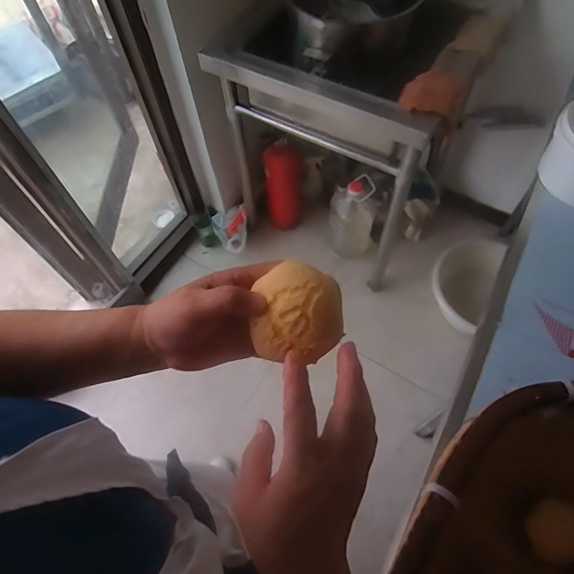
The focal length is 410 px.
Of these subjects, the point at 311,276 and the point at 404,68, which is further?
the point at 404,68

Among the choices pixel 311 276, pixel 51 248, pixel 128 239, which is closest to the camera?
pixel 311 276

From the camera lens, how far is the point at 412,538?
0.358m

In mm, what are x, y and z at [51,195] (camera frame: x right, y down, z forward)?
(-626, -243, 1081)

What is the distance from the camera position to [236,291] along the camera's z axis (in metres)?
0.285

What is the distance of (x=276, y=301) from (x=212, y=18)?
1.439 meters

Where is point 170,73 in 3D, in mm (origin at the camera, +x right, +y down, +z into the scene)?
(-397, -725, 1384)

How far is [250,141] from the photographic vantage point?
1.279 metres

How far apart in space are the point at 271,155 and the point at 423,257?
0.670 metres

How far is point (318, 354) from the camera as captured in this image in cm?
30.2

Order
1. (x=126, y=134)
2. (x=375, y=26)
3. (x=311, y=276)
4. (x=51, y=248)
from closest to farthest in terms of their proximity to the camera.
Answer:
(x=311, y=276) < (x=375, y=26) < (x=51, y=248) < (x=126, y=134)

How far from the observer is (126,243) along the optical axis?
6.023 feet

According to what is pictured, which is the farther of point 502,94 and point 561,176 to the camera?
point 502,94

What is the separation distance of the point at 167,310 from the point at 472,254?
1.304 metres

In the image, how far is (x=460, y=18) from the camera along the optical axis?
109.9 centimetres

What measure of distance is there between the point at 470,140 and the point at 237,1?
35.08 inches

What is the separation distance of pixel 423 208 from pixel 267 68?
0.690 m

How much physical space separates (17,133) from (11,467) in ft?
3.239

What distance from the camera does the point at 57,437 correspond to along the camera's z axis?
26.8 cm

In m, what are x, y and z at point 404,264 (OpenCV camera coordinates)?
(0.441, -0.086, 1.547)

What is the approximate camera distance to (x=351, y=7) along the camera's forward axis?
1.003m

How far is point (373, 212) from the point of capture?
1.416m

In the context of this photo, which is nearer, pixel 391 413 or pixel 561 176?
pixel 561 176
